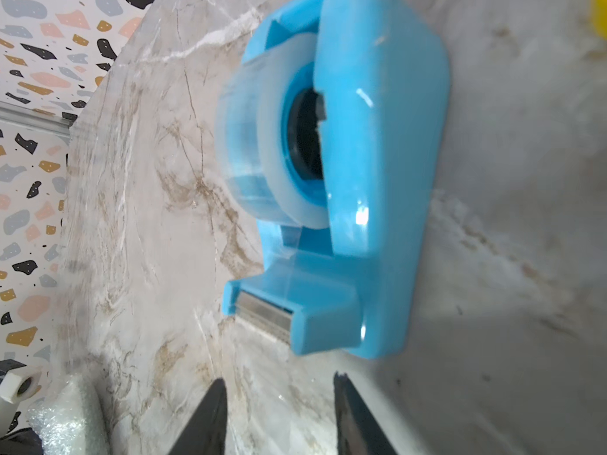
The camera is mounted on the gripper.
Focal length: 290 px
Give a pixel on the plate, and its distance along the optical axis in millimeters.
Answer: There isn't a plate in this view.
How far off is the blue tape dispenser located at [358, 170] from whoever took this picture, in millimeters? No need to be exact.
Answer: ~71 millimeters.
